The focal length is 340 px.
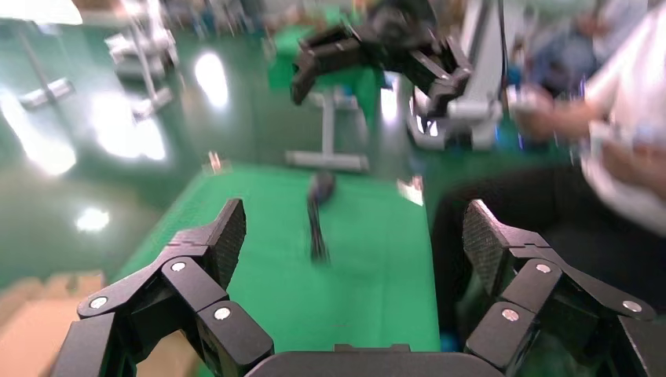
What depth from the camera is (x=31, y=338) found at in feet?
1.712

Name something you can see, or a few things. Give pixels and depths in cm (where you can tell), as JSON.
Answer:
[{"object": "mouse", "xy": [323, 187], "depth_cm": 80.2}, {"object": "seated person", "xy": [620, 118]}]

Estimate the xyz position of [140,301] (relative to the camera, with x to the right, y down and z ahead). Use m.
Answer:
(-0.056, 0.031, 0.098)

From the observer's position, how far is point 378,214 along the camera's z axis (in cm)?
76.8

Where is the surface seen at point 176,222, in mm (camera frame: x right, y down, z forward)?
(-326, 62, 705)

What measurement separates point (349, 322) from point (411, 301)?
121 millimetres

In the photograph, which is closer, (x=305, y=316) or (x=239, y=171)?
(x=305, y=316)

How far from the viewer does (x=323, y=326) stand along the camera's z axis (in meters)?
0.568

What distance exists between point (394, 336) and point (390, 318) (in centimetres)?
3.3

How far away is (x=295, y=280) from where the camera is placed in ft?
2.076

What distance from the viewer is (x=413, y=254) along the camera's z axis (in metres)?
0.687

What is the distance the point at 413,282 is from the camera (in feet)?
2.094

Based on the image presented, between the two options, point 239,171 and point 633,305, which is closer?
point 633,305

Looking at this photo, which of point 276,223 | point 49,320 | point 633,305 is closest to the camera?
point 633,305

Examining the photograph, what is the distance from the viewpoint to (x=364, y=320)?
57.7 cm

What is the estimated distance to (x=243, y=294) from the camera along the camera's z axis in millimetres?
604

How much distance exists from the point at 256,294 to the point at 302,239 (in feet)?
0.497
